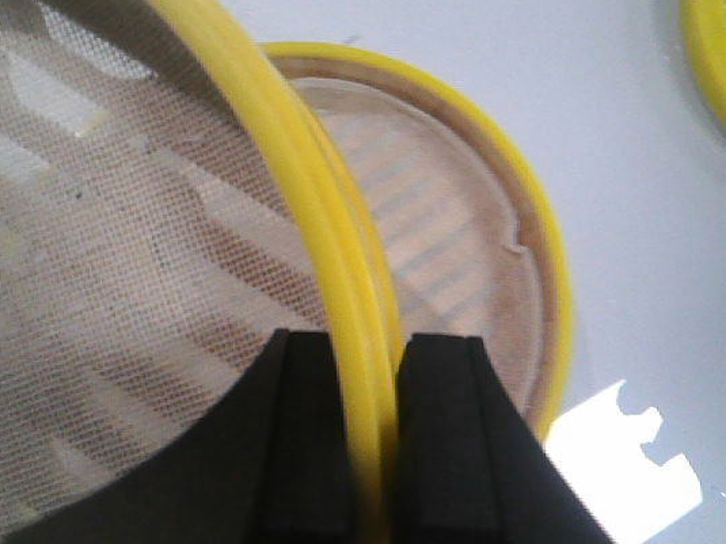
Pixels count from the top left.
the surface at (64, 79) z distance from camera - 14.6 centimeters.
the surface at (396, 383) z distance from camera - 10.4 centimeters.
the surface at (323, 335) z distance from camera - 11.4 centimeters.
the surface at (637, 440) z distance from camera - 31.2 centimeters.
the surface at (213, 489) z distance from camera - 7.4 centimeters.
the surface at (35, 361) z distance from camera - 15.0 centimeters.
